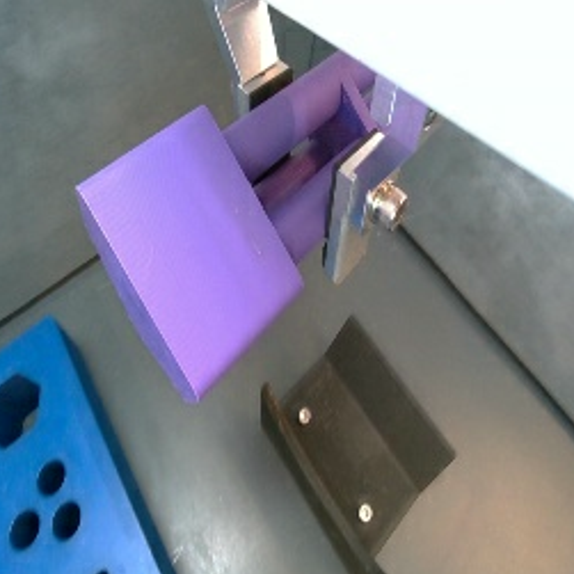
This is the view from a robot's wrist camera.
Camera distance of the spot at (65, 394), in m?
roughly 0.269 metres

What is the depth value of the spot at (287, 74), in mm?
roughly 145 millimetres

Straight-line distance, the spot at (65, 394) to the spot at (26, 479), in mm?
roughly 48 millimetres

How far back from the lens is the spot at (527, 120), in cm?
roughly 6.0 centimetres

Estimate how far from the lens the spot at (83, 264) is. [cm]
roughly 36.4 centimetres

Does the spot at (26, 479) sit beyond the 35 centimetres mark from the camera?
no

